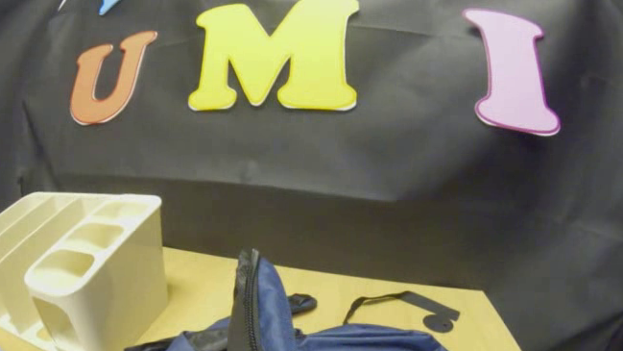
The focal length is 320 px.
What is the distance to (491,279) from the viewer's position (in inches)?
21.56

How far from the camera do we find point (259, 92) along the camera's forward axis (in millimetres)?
618

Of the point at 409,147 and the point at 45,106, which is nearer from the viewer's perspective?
the point at 409,147

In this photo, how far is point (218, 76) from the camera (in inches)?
25.37

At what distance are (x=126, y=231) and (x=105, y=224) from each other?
0.242 feet

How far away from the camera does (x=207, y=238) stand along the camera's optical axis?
660mm

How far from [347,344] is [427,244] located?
307mm

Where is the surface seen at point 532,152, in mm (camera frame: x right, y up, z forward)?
(391, 83, 469)

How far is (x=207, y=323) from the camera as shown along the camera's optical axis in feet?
1.29

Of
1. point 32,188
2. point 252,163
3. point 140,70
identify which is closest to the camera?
point 252,163

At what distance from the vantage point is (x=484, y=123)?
1.586 feet

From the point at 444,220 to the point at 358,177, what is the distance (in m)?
0.18

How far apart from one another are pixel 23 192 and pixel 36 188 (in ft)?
0.41

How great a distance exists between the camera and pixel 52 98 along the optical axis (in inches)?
30.95

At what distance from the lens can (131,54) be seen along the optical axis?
71.5 centimetres

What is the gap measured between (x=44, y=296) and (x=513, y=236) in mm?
730

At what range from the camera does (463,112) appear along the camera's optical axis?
1.633ft

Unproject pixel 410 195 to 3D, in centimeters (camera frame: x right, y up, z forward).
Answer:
(17.4, -3.2, 54.0)

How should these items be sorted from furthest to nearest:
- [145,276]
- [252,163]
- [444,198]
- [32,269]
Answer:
[252,163], [444,198], [145,276], [32,269]

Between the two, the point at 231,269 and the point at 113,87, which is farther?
the point at 113,87

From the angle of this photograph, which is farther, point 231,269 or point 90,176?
point 90,176

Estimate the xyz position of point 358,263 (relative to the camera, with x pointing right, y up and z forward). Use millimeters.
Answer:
(96, -193, 598)

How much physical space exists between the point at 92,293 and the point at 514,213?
0.66m
